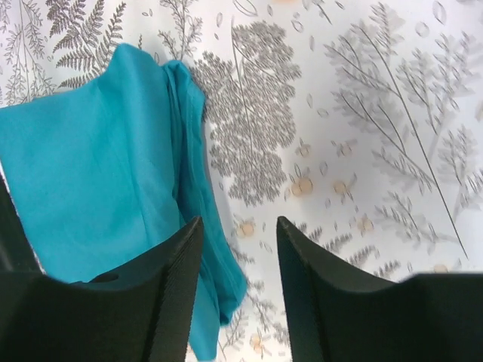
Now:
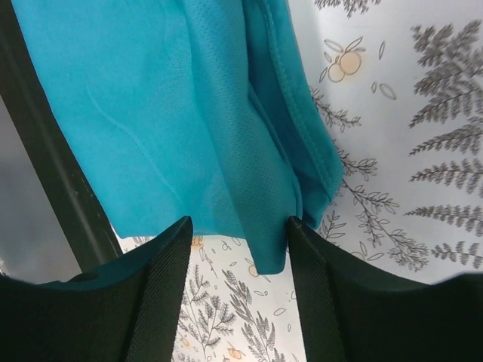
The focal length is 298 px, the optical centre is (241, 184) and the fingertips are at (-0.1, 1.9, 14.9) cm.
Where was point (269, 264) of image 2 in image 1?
[205, 353]
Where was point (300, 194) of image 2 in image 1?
[217, 303]
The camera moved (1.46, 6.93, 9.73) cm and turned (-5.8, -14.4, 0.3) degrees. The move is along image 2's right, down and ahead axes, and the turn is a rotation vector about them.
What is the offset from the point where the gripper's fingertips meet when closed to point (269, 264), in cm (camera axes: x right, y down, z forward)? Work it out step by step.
Match in image 1: (205, 353)
Lens distortion: small
With the camera's turn undone = (205, 353) rotated by (5.8, 14.4, -0.3) degrees = (281, 315)
Shift in y = 315 − 264 = 51 px
Pixels from centre = 315 − 184 = 131 px
Depth = (focal length × move down − pixels from centre × move ahead) ÷ shift = (298 × 6.93 − 131 × 9.73) ÷ 51 = (2065.14 − 1274.63) ÷ 51 = 790.51 ÷ 51 = 15.5 cm
Right of the camera = (x − centre x) × depth ÷ focal length = (269 − 241) × 15.5 ÷ 298 = 1.5 cm
Down from the camera = (y − centre y) × depth ÷ focal length = (264 − 184) × 15.5 ÷ 298 = 4.2 cm
From the fingertips = (right, down, depth) − fingertips = (1.5, 4.2, 15.5) − (-0.1, 1.9, 14.9) = (1.6, 2.3, 0.6) cm
Is that point where the fingertips would close? no
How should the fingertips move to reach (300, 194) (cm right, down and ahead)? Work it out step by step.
Match in image 1: (217, 303)
Lens distortion: small
With the camera's turn undone = (217, 303) rotated by (5.8, 14.4, -0.3) degrees = (293, 270)
Shift in y = 270 − 194 = 76 px
Pixels from centre = 270 − 184 = 86 px
Depth = (focal length × move down − pixels from centre × move ahead) ÷ shift = (298 × 6.93 − 86 × 9.73) ÷ 76 = (2065.14 − 836.78) ÷ 76 = 1228.36 ÷ 76 = 16.2 cm
Right of the camera = (x − centre x) × depth ÷ focal length = (300 − 241) × 16.2 ÷ 298 = 3.2 cm
Down from the camera = (y − centre y) × depth ÷ focal length = (194 − 184) × 16.2 ÷ 298 = 0.5 cm
From the fingertips = (right, down, depth) − fingertips = (3.2, 0.5, 16.2) − (-0.1, 1.9, 14.9) = (3.3, -1.4, 1.3) cm
Is that point where the fingertips would close? no
